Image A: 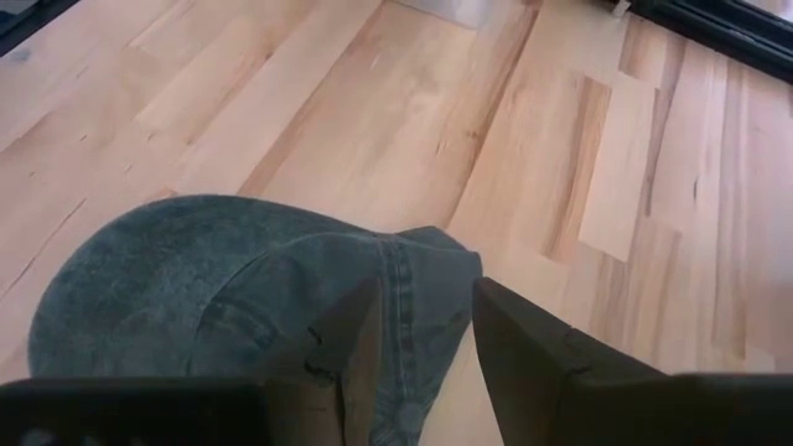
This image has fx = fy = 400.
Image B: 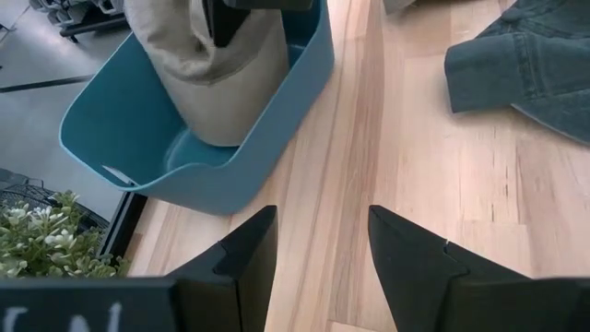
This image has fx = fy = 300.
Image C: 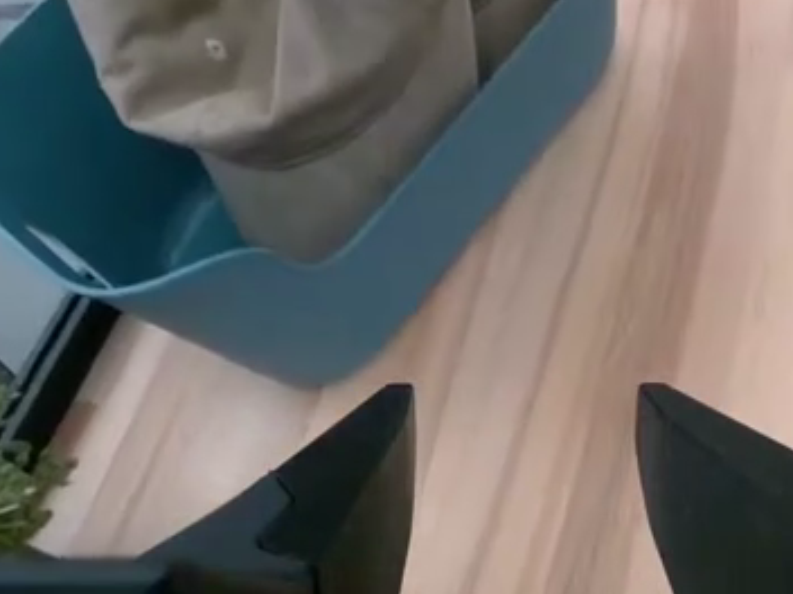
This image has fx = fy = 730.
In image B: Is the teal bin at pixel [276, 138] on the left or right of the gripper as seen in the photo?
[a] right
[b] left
[b] left

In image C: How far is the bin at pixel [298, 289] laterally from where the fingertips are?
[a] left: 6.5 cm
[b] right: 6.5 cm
[a] left: 6.5 cm

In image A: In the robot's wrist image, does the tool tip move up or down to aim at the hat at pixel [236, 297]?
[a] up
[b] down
[b] down

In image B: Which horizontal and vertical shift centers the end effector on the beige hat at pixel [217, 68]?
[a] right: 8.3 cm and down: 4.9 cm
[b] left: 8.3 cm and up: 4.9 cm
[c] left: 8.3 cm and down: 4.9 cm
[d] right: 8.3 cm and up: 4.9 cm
[b] left: 8.3 cm and up: 4.9 cm

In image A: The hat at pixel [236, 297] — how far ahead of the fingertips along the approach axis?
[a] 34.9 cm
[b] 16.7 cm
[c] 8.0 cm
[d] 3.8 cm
[c] 8.0 cm

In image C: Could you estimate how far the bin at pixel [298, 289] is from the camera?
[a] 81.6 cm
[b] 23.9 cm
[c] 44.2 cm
[b] 23.9 cm

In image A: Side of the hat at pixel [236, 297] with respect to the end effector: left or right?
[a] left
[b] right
[a] left

